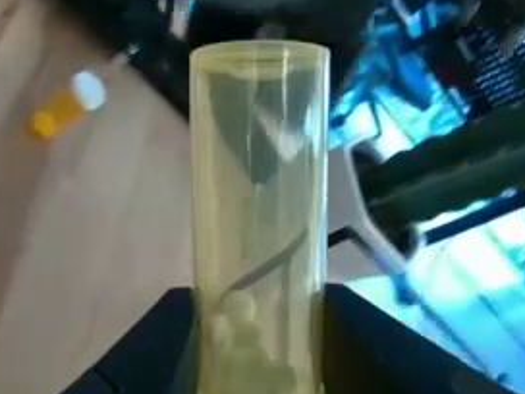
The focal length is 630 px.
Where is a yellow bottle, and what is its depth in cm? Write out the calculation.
Position in the image: (259, 225)
Edges: (193, 255), (327, 255)
Apparent size = 327 - 193 = 134 px
True size ≈ 2.3 cm
Depth = focal length * true size / apparent size = 630 * 2.3 / 134 = 10.8 cm
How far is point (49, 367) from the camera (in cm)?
39.7
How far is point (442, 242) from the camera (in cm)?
389.1
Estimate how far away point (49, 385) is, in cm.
39.2
